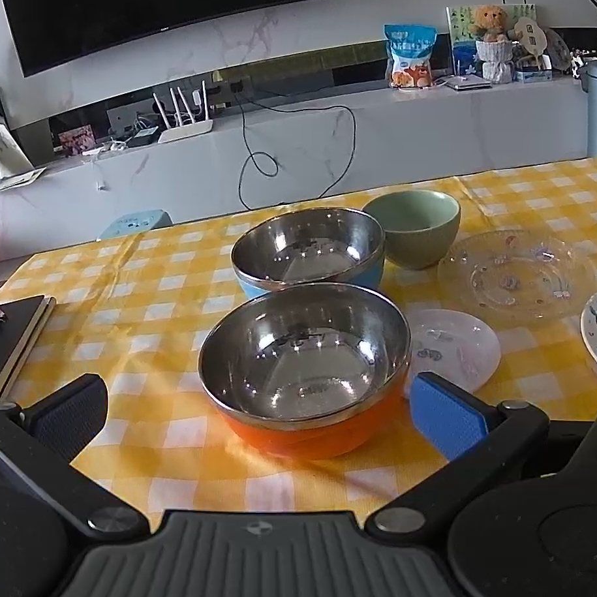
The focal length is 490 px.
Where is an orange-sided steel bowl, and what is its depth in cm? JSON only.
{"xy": [303, 372], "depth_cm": 30.5}
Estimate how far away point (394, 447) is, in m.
0.281
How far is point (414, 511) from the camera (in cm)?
6.3
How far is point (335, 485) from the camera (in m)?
0.267
